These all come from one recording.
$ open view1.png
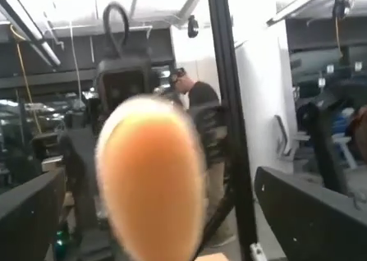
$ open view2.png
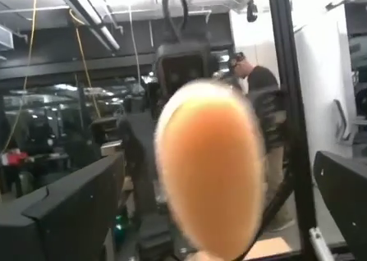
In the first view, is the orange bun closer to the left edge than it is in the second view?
yes
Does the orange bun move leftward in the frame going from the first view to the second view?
no
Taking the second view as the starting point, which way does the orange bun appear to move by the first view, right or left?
left
